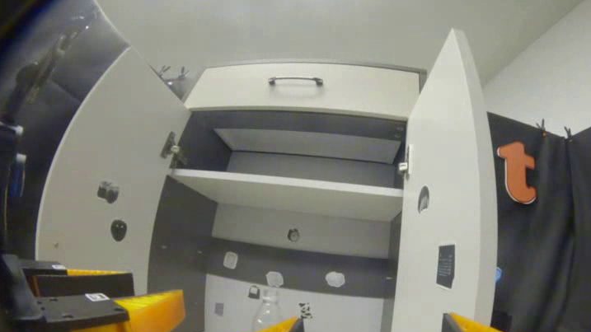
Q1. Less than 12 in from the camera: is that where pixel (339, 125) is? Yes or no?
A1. no

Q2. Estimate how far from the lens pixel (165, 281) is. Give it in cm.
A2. I'd estimate 48.1 cm.

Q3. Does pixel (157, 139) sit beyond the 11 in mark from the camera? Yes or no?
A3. yes

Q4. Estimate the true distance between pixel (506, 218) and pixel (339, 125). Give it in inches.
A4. About 25.8 in.

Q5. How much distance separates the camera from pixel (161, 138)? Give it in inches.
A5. Estimated at 19.4 in.

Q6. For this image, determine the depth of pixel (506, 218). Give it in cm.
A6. Around 63.4 cm.

